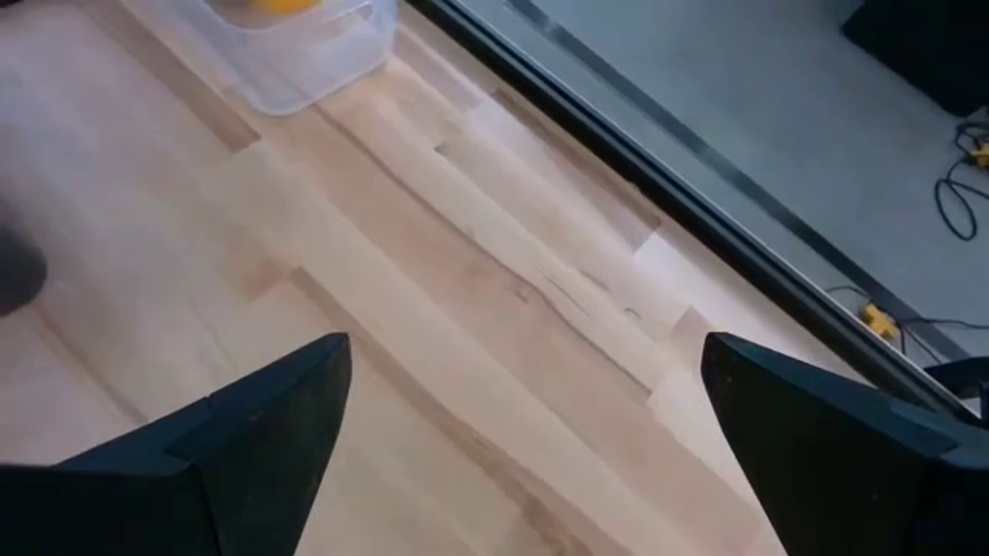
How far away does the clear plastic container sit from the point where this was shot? About 0.386 m.
